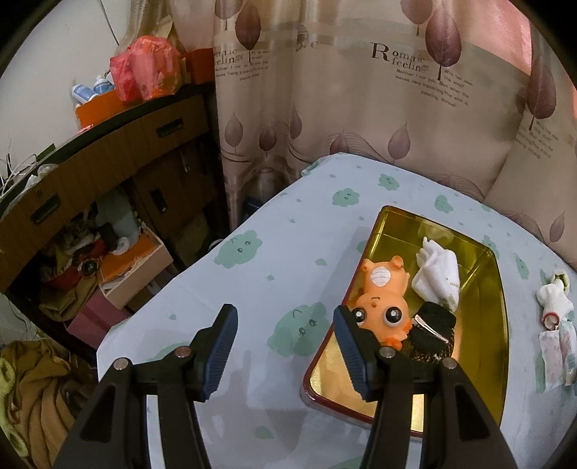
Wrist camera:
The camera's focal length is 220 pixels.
* **the white folded cloth at (440, 274) → the surface at (275, 199) length:** 26 cm
* **distance from camera to the white folded cloth at (440, 274):** 18 cm
* **sensor-to-surface at (175, 374) distance:** 6 cm
* **measured distance the surface at (439, 352) to the surface at (448, 146):** 42 cm
* **the surface at (448, 146) z distance from camera:** 34 cm
* **the surface at (441, 143) vs the surface at (250, 101) farther:** the surface at (250, 101)
